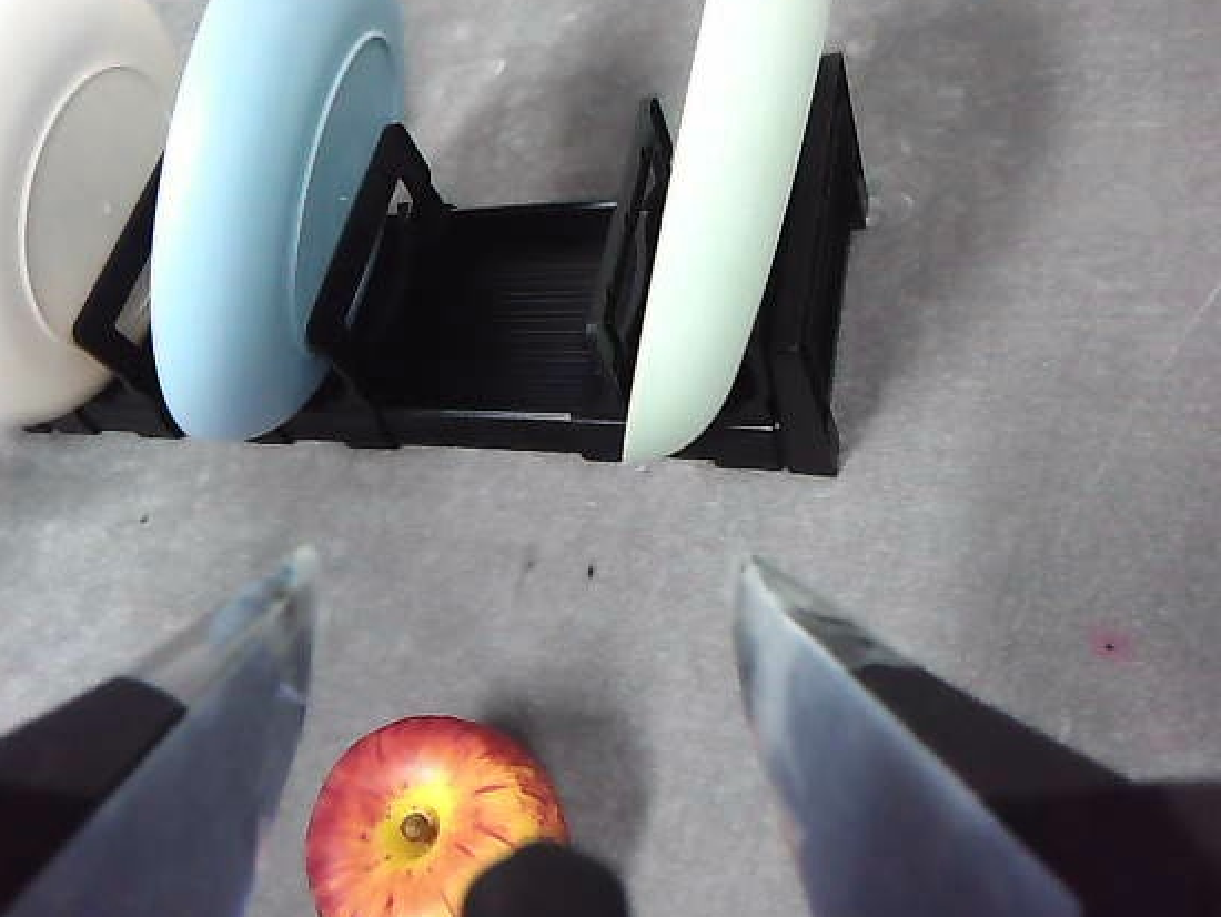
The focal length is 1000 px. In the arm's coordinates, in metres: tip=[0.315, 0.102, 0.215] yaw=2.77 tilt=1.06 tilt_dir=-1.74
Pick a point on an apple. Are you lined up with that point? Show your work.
Apple: at (429, 800)
Going straight down, the gripper lands at: (761, 894)
Gap right in the image ≈ -0.079 m
Gap up in the image ≈ 0.016 m
Image right, in the arm's axes = (cos(yaw), sin(yaw)) = (cos(2.77), sin(2.77)) = (-0.932, 0.363)
Image up, in the arm's axes = (-sin(yaw), cos(yaw)) = (-0.363, -0.932)
Move = gap right × image right + gap up × image up = -0.079 × (-0.932, 0.363) + 0.016 × (-0.363, -0.932) = (0.068, -0.044) m
Goal = tip + move = (0.315, 0.102) + (0.068, -0.044) = (0.383, 0.058) m
Distance to move = √(0.068² + (-0.044)²) = 0.081 m
Lined up (within 0.02 m)? 0.081 ≥ 0.02, so no
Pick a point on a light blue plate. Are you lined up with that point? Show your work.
Light blue plate: at (291, 89)
Going straight down, the gripper lands at: (761, 894)
Gap right in the image ≈ -0.084 m
Gap up in the image ≈ 0.186 m
Image right, in the arm's axes = (cos(yaw), sin(yaw)) = (cos(2.77), sin(2.77)) = (-0.932, 0.363)
Image up, in the arm's axes = (-sin(yaw), cos(yaw)) = (-0.363, -0.932)
Move = gap right × image right + gap up × image up = -0.084 × (-0.932, 0.363) + 0.186 × (-0.363, -0.932) = (0.011, -0.204) m
Goal = tip + move = (0.315, 0.102) + (0.011, -0.204) = (0.326, -0.102) m
Distance to move = √(0.011² + (-0.204)²) = 0.204 m
Lined up (within 0.02 m)? 0.204 ≥ 0.02, so no
